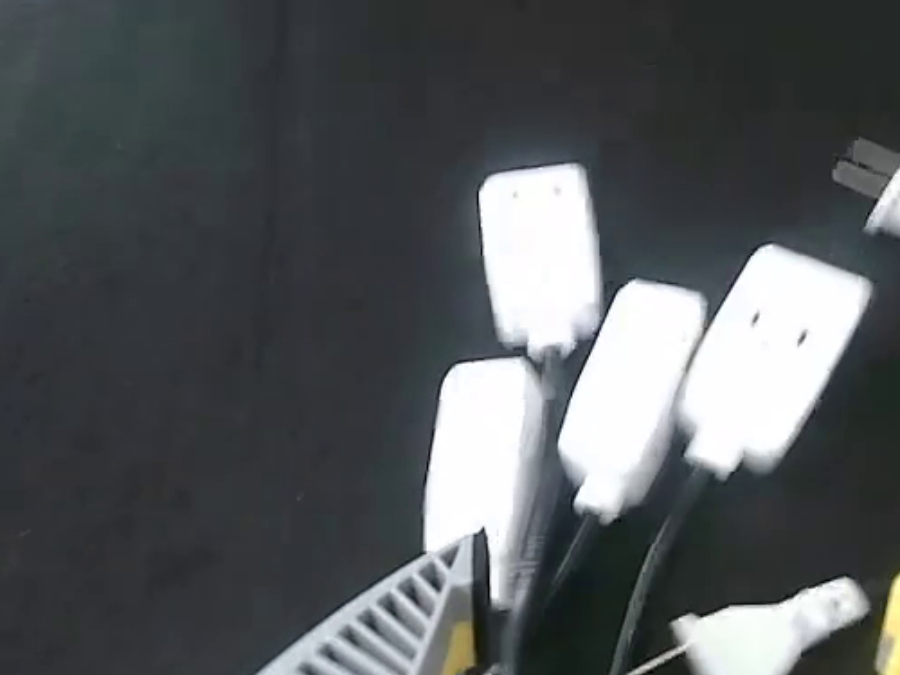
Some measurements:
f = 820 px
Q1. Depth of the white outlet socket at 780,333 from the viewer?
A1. 0.203 m

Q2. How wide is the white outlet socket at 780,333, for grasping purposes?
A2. 0.031 m

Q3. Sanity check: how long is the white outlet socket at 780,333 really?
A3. 0.060 m

